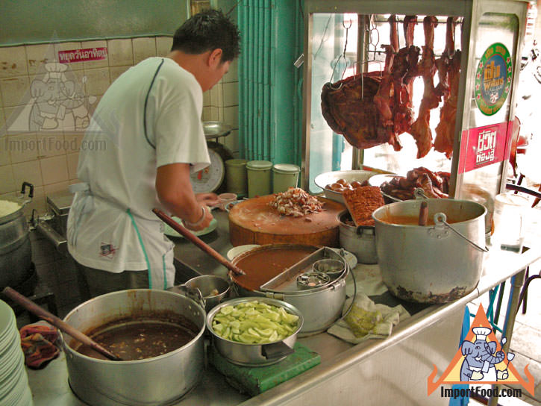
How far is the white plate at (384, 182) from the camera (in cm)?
264.8
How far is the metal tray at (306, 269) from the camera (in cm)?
179.7
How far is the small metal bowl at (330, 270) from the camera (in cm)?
182.4
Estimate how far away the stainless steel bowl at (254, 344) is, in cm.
139.0
